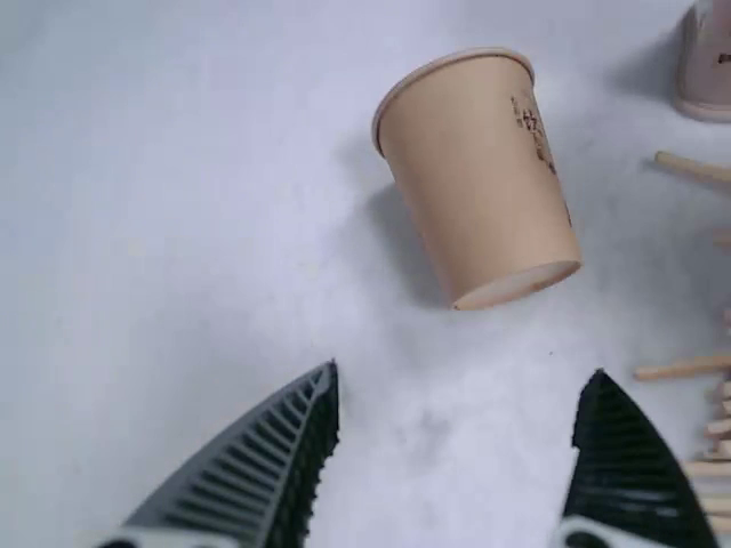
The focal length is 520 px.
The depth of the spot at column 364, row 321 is 221 mm.
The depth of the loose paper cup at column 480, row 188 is 165 mm.
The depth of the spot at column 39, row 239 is 283 mm.
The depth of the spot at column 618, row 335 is 195 mm.
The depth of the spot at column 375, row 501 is 201 mm.
